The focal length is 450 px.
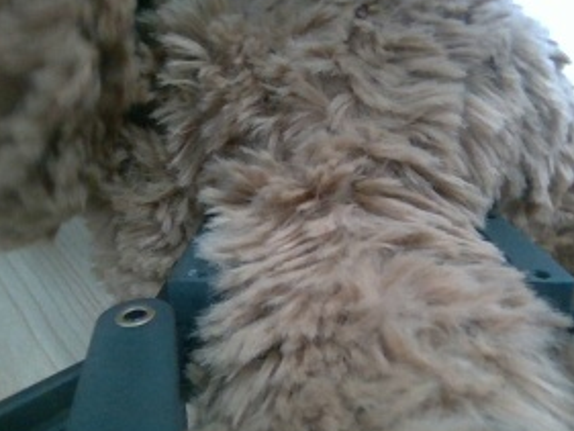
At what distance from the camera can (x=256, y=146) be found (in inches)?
3.34

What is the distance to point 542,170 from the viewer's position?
0.09 meters

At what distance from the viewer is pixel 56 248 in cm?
18.8

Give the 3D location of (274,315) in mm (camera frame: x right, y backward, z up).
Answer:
(-2, -68, -15)

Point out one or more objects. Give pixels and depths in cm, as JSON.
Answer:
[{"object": "bear limb", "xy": [370, 336], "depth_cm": 6.3}]

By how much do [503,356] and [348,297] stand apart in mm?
23

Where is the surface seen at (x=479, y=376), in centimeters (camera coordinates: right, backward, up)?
(2.5, -5.7, -2.1)

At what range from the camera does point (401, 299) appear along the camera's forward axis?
6.6cm

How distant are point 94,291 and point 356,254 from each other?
5.23 inches

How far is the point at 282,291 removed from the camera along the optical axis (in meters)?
0.07

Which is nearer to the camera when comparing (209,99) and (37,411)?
(37,411)

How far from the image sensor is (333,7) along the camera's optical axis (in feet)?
0.27

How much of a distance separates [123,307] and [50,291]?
0.12 meters

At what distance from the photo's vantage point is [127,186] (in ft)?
0.33

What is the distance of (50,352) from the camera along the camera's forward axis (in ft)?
0.50

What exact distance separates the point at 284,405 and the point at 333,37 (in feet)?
0.21
